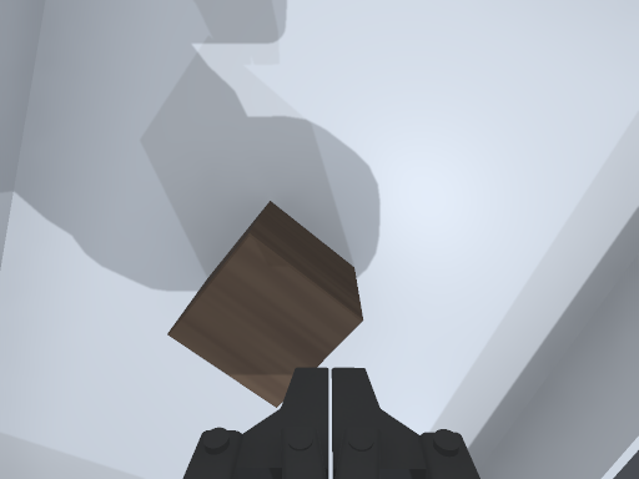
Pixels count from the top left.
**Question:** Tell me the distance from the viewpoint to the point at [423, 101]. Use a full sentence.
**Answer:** The estimated depth of the point at [423, 101] from the camera is 13.0 centimeters.

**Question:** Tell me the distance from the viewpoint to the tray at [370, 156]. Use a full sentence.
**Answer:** The estimated depth of the tray at [370, 156] from the camera is 13.6 centimeters.

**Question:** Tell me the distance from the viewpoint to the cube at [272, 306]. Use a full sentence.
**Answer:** The estimated depth of the cube at [272, 306] from the camera is 11.0 centimeters.

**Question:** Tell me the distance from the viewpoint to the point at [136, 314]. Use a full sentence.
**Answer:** The estimated depth of the point at [136, 314] from the camera is 15.8 centimeters.

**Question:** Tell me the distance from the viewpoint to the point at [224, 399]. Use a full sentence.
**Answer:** The estimated depth of the point at [224, 399] from the camera is 17.1 centimeters.

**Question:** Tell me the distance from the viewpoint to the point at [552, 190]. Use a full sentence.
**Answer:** The estimated depth of the point at [552, 190] from the camera is 13.9 centimeters.

